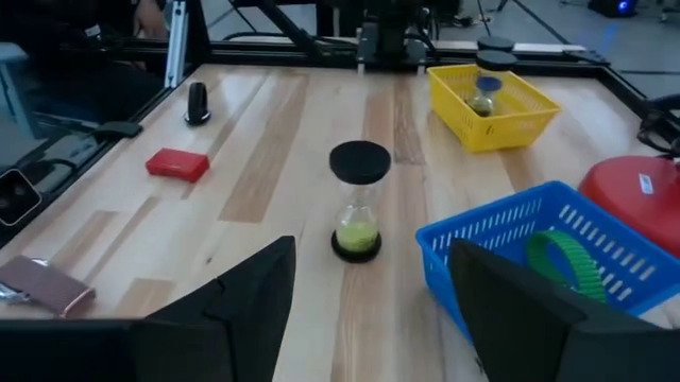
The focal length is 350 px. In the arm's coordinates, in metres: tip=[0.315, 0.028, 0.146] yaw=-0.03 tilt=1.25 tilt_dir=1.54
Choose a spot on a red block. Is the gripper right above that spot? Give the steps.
Red block: pixel (177, 165)
Where the gripper would land: below the picture
Error right in the picture ≈ -0.197 m
Error up in the picture ≈ 0.250 m
Picture right, in the arm's axes = (cos(yaw), sin(yaw)) = (cos(-0.03), sin(-0.03)) = (1.000, -0.030)
Picture up, in the arm's axes = (-sin(yaw), cos(yaw)) = (0.030, 1.000)
Move = error right × picture right + error up × picture up = -0.197 × (1.000, -0.030) + 0.250 × (0.030, 1.000) = (-0.190, 0.256) m
New position = tip + move = (0.315, 0.028) + (-0.190, 0.256) = (0.125, 0.284) m
Length of the move = √((-0.190)² + 0.256²) = 0.319 m
Lined up (within 0.02 m)? 0.319 ≥ 0.02, so no
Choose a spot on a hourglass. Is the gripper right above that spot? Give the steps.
Hourglass: pixel (359, 202)
Where the gripper would land: below the picture
Error right in the picture ≈ 0.004 m
Error up in the picture ≈ 0.134 m
Picture right, in the arm's axes = (cos(yaw), sin(yaw)) = (cos(-0.03), sin(-0.03)) = (1.000, -0.030)
Picture up, in the arm's axes = (-sin(yaw), cos(yaw)) = (0.030, 1.000)
Move = error right × picture right + error up × picture up = 0.004 × (1.000, -0.030) + 0.134 × (0.030, 1.000) = (0.008, 0.134) m
New position = tip + move = (0.315, 0.028) + (0.008, 0.134) = (0.323, 0.162) m
Length of the move = √(0.008² + 0.134²) = 0.134 m
Lined up (within 0.02 m)? 0.134 ≥ 0.02, so no
